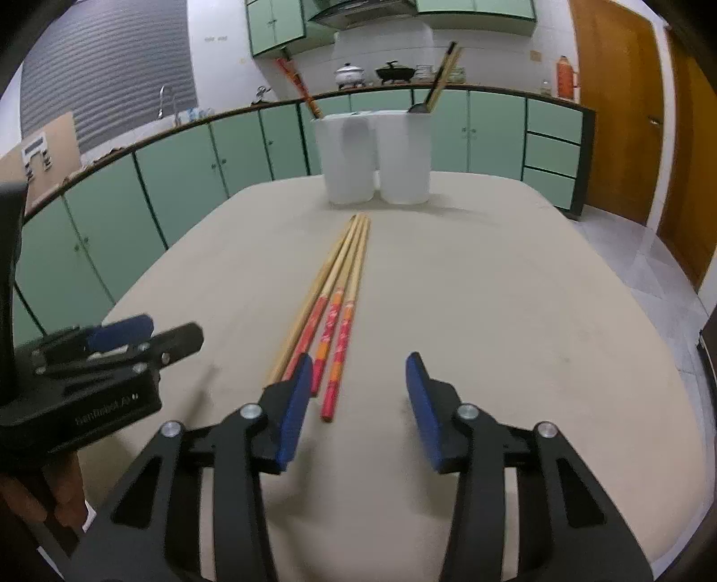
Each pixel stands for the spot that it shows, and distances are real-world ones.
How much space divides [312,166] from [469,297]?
88.26 inches

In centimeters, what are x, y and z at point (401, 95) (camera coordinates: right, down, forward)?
(26.9, -130.7, 144.1)

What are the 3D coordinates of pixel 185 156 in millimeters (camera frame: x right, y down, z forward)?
(-958, -759, 1140)

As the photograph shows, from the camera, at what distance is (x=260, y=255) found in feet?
0.918

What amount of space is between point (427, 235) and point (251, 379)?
0.218 m

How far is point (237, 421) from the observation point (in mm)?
71

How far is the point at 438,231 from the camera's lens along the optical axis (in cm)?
28.3

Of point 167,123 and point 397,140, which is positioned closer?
point 397,140

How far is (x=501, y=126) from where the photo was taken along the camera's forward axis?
1280mm

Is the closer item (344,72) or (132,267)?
(132,267)

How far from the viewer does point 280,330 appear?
0.192 meters

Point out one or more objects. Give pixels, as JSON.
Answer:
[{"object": "tiled floor", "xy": [637, 251]}]

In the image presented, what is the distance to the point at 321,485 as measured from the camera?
10.7cm

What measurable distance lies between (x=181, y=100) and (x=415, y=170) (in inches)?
85.42

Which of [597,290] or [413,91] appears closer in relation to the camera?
[597,290]

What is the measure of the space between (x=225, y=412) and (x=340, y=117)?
0.322 m

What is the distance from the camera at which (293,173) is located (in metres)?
1.997

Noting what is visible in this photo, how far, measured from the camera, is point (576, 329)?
158 millimetres
